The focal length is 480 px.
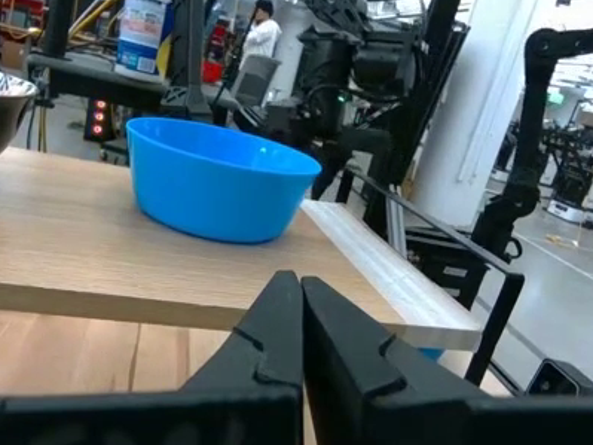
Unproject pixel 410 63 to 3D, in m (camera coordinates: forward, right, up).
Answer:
(0.603, 0.141, 0.198)

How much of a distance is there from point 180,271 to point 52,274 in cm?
5.7

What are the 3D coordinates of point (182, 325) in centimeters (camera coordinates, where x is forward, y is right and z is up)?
(20.3, -4.9, -4.4)

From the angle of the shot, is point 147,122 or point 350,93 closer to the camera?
point 147,122

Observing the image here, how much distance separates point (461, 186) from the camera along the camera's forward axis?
261.5 centimetres

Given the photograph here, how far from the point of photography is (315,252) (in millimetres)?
296

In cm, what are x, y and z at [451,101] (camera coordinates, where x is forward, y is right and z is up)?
(251.8, 78.8, 62.1)

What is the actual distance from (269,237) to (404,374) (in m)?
0.229

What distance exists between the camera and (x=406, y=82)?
23.89 inches

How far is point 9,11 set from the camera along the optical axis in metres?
3.114

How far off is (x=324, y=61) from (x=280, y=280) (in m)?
0.542

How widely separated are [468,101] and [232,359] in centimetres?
266.7

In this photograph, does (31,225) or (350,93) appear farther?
(350,93)

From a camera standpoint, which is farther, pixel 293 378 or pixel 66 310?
pixel 66 310

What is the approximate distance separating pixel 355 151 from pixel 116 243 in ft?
1.380

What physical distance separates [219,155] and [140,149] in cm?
8.7

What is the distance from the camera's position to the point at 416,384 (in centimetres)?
6.2

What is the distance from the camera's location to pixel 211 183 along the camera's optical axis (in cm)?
25.6

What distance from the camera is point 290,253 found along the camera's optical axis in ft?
0.926

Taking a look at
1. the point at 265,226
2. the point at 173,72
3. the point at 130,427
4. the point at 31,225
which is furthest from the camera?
the point at 173,72

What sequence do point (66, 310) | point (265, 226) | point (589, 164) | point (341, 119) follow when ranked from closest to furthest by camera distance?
point (66, 310) → point (265, 226) → point (341, 119) → point (589, 164)

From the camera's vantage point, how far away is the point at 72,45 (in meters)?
0.976

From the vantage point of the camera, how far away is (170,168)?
256mm
